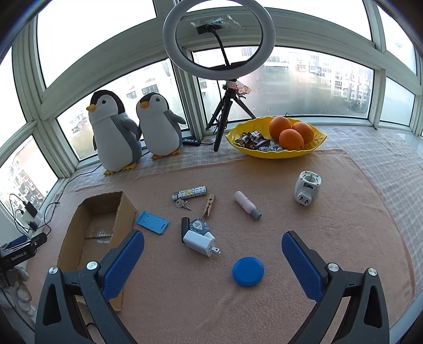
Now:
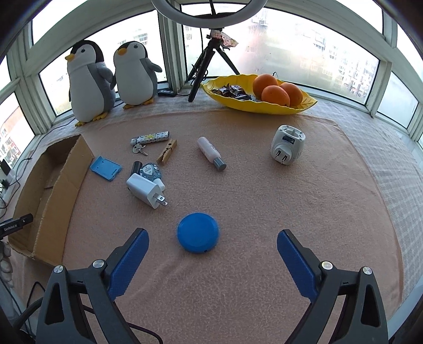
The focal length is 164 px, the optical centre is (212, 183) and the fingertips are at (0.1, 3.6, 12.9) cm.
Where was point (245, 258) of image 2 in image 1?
[284, 284]
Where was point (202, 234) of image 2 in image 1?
[252, 272]
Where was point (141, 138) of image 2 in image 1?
[181, 193]
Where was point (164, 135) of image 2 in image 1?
[202, 190]
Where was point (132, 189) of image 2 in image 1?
[189, 243]
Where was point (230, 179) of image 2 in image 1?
[266, 226]
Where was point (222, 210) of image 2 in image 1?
[263, 251]
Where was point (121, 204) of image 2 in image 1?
[176, 255]
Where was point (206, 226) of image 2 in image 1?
[254, 265]
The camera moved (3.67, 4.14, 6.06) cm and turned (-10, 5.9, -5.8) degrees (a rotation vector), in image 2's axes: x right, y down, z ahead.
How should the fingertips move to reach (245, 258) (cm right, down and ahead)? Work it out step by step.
Match in image 1: (284, 284)
Lens distortion: too large to triangulate
Estimated depth: about 17.4 cm
Right of the camera: about 3.9 cm
Down from the camera: about 8.7 cm
From the fingertips = (right, down, depth) - fingertips = (3.9, 8.7, 17.4) - (0.1, 3.6, 12.9) = (3.8, 5.1, 4.5) cm
Would the fingertips close on that exact spot? no
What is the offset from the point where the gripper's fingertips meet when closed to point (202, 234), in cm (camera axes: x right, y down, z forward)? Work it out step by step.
Match in image 1: (252, 272)
Lens distortion: too large to triangulate
Estimated depth: about 18.0 cm
Right of the camera: about -1.1 cm
Down from the camera: about 5.8 cm
From the fingertips = (right, down, depth) - fingertips = (-1.1, 5.8, 18.0) - (0.1, 3.6, 12.9) = (-1.2, 2.2, 5.1) cm
Would the fingertips close on that exact spot? no
